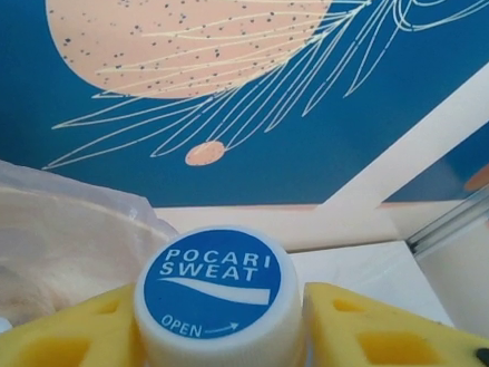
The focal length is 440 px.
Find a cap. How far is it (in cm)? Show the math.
Location: (217, 301)
Opposite edges: (141, 332), (300, 312)
Size in pixels = sqrt((300 - 141)**2 + (332 - 312)**2) = 160 px
Actual size ~ 2.7 cm
Depth = focal length * actual size / size in pixels = 440 * 2.7 / 160 = 7.4 cm
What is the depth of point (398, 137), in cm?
47.5
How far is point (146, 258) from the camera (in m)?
0.21
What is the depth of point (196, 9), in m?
0.25
